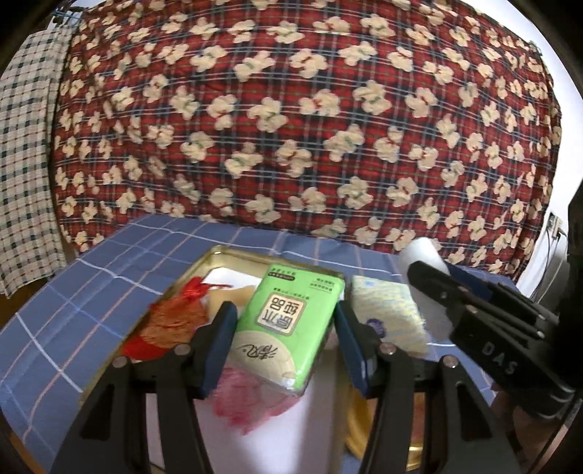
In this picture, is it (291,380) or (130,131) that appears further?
(130,131)

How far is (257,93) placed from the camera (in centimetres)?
35.3

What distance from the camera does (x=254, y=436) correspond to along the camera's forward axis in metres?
0.137

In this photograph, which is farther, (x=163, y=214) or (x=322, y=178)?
(x=163, y=214)

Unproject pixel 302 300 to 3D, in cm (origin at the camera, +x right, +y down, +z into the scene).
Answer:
(0.9, 2.7, 11.6)

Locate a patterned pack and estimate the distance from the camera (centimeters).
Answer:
(386, 310), 23.3 centimeters

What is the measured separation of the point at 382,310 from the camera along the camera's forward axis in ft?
0.766

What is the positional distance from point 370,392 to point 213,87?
506mm

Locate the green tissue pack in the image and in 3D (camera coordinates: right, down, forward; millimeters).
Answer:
(288, 325), at (2, 38, 107)

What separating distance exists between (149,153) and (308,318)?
540 millimetres

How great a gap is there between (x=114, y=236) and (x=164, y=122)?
27.8 cm

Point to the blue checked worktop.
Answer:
[91, 292]

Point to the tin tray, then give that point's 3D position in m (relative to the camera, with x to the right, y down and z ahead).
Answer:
(219, 253), at (-0.097, 0.007, 0.319)

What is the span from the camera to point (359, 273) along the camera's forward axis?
403 mm

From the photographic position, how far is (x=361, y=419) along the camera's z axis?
12.8 cm

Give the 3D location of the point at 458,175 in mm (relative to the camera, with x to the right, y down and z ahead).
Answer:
(411, -176, 389)

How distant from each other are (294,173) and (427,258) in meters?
0.342

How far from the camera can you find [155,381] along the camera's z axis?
6.1cm

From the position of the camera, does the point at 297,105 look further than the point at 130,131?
No

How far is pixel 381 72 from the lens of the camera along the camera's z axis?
0.302 m

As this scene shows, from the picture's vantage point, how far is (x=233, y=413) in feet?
0.434
